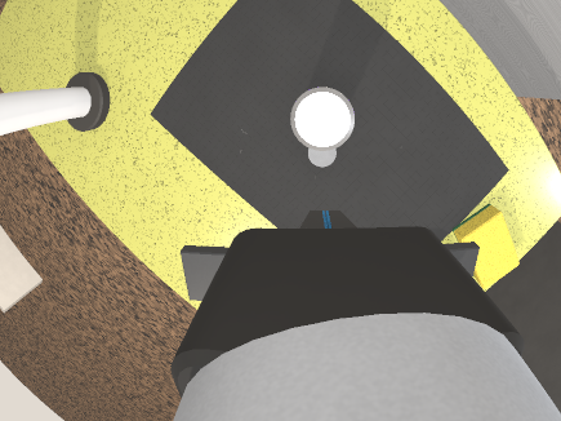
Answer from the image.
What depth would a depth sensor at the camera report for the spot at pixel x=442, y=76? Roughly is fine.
326 millimetres

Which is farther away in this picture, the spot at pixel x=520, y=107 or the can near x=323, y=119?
the spot at pixel x=520, y=107

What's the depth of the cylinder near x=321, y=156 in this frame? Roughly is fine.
363 millimetres

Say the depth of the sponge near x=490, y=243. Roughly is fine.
358 millimetres

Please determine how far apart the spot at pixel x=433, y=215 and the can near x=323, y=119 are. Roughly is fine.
247 millimetres

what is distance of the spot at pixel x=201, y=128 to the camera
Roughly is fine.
390 millimetres

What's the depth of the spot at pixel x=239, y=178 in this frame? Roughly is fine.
408 millimetres

